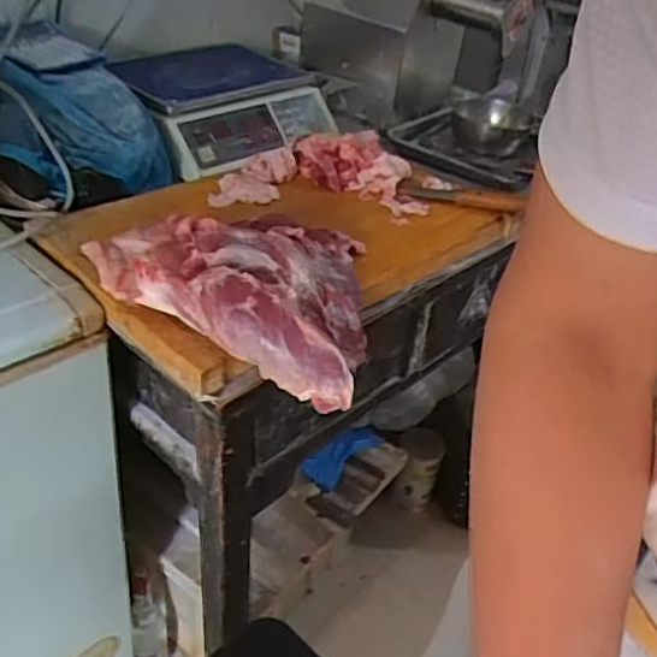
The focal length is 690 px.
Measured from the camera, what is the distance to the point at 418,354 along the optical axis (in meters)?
1.08

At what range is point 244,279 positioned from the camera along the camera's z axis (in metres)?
0.71

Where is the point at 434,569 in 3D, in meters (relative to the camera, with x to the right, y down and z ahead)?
(0.262, 0.593, 1.709)

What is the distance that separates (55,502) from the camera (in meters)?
0.89

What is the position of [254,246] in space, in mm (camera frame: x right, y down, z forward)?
(-80, -89, 748)

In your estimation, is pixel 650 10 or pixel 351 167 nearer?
pixel 650 10

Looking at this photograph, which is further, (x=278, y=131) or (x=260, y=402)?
(x=278, y=131)

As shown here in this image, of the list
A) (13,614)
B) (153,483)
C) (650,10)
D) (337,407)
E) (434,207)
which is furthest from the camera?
(153,483)

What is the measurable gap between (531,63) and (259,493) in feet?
6.32

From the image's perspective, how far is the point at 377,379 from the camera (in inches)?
40.90

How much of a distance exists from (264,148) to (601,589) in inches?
39.57

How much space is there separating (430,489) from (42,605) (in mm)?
1013

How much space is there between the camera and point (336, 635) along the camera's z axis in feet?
4.57

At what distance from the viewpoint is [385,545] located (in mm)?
1683

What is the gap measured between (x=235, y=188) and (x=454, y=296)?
1.222 ft

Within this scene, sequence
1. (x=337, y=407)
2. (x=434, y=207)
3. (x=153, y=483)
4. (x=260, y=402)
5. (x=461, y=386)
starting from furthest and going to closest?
(x=461, y=386) > (x=153, y=483) > (x=434, y=207) > (x=260, y=402) > (x=337, y=407)

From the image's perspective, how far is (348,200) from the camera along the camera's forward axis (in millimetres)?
1074

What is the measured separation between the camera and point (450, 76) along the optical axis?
1680mm

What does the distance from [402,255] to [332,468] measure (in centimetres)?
57.5

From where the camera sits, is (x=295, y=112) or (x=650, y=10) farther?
(x=295, y=112)

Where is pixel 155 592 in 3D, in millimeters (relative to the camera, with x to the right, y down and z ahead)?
(-326, 498, 1310)

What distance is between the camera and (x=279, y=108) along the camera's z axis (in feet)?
4.11

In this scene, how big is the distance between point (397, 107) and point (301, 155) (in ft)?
1.36
